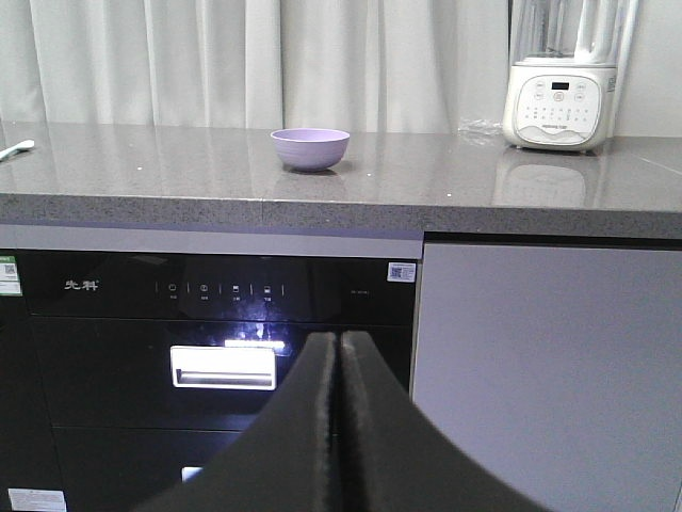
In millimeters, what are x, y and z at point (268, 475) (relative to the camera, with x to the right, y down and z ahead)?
(-9, 29, 66)

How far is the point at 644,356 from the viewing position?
0.795 metres

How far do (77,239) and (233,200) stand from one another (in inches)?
9.50

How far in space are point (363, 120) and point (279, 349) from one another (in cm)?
69.6

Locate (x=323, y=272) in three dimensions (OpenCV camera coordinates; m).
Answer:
(-0.025, 0.046, 0.776)

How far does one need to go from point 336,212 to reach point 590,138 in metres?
0.592

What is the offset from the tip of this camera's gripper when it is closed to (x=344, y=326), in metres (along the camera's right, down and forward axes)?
(0.007, 0.101, 0.686)

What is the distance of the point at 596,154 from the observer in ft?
3.509

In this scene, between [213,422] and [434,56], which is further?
[434,56]

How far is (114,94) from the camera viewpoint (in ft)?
4.311

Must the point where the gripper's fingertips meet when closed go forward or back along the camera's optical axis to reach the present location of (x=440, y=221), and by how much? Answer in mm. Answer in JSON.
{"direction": "forward", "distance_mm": 601}

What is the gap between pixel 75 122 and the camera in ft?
4.409

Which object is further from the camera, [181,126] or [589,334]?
[181,126]

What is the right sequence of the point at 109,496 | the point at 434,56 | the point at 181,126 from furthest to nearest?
the point at 181,126, the point at 434,56, the point at 109,496

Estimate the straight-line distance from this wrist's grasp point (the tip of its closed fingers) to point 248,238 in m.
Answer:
0.650

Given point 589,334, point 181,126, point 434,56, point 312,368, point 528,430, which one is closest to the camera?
point 312,368

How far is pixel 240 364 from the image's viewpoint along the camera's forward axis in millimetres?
836

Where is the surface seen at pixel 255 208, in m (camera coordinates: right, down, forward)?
(-0.116, -0.044, 0.725)

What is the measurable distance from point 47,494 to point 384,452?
1097mm

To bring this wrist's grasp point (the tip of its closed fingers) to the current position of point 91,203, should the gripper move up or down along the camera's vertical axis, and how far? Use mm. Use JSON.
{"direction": "up", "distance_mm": 82}

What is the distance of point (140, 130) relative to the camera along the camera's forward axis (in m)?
1.246

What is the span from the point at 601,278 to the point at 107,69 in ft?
3.852

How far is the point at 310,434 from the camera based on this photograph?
0.252 ft

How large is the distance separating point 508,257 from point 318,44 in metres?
0.776

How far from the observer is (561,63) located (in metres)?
1.017

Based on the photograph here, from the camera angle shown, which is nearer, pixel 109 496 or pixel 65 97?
pixel 109 496

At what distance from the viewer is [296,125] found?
1329 mm
